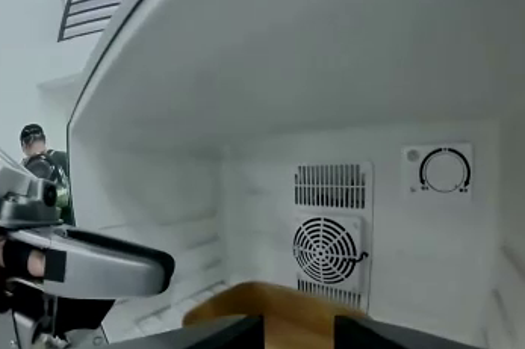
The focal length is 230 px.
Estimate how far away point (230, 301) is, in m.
0.18
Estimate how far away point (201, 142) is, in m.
0.28
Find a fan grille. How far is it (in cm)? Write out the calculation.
Location: (324, 247)
Opposite edges: (300, 225), (348, 273)
Apparent span = √((348 - 300)² + (273 - 225)²) = 68 px
True span ≈ 7.7 cm
Distance from the camera = focal length · true span / apparent span = 230 · 7.7 / 68 = 26.0 cm
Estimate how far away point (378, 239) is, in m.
0.23
